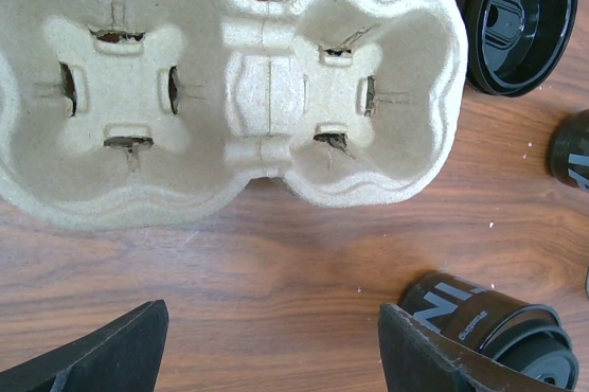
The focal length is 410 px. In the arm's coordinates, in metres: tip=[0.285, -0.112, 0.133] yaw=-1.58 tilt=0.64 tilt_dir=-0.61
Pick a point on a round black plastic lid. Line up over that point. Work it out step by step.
Round black plastic lid: pixel (518, 24)
Going straight down, the gripper lands at: (201, 224)
Gap right in the image ≈ 0.218 m
Gap up in the image ≈ 0.124 m
Image right, in the arm's axes = (cos(yaw), sin(yaw)) = (cos(-1.58), sin(-1.58)) = (-0.009, -1.000)
Image up, in the arm's axes = (-sin(yaw), cos(yaw)) = (1.000, -0.009)
Move = gap right * image right + gap up * image up = 0.218 * (-0.009, -1.000) + 0.124 * (1.000, -0.009) = (0.122, -0.219) m
New position = tip + move = (0.285, -0.112) + (0.122, -0.219) = (0.407, -0.331) m
Distance to move = sqrt(0.122^2 + (-0.219)^2) = 0.251 m
Lined up already (within 0.02 m)? 0.251 >= 0.02, so no
